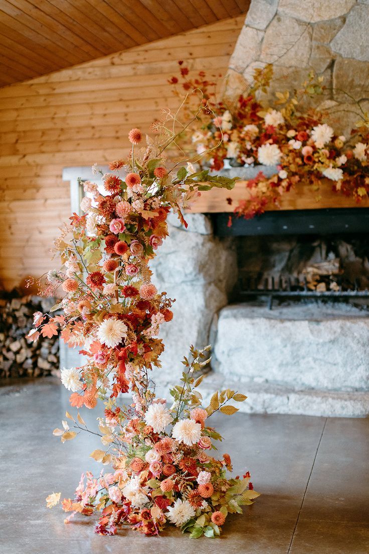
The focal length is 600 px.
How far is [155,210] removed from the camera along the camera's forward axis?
235 centimetres

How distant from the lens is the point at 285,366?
4.18m

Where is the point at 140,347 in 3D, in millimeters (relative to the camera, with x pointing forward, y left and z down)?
(2350, 175, 279)

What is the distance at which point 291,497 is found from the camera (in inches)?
104

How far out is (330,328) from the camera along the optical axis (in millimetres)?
4074

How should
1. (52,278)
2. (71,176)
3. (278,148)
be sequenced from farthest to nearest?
(71,176), (278,148), (52,278)

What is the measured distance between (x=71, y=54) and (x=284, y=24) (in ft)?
6.66

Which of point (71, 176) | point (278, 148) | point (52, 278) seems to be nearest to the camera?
point (52, 278)

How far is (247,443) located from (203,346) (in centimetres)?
116

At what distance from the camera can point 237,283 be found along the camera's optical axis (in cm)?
511

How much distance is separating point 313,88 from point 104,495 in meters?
3.02

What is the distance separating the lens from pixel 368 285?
15.6 feet

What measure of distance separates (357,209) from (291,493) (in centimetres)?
226

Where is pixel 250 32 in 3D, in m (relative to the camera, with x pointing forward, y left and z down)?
(4.40, -0.49, -1.80)

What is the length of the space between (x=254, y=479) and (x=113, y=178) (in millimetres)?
1595

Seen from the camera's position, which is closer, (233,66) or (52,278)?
(52,278)

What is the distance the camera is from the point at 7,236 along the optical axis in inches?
233

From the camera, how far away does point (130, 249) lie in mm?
2336

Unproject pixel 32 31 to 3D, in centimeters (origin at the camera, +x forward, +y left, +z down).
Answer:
(470, 120, -193)

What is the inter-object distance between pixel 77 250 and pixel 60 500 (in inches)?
45.1

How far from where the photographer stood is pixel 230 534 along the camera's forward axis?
2.31m

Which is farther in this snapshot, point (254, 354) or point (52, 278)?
point (254, 354)

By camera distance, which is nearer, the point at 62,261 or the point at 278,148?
the point at 62,261
